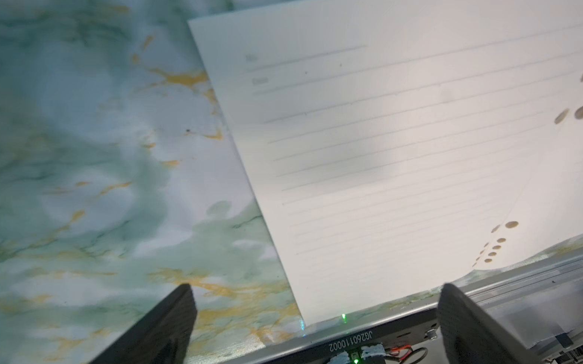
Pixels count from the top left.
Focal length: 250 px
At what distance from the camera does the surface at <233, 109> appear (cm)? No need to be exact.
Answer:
It's roughly 8 cm from the lens.
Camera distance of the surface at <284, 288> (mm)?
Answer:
About 169 mm.
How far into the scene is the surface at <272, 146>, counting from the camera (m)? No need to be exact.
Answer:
The camera is 0.09 m from the surface at <272, 146>.
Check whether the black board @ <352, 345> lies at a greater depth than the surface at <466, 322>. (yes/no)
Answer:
Yes
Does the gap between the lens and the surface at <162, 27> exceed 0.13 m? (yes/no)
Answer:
No
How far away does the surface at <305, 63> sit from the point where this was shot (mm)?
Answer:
About 74 mm from the camera.
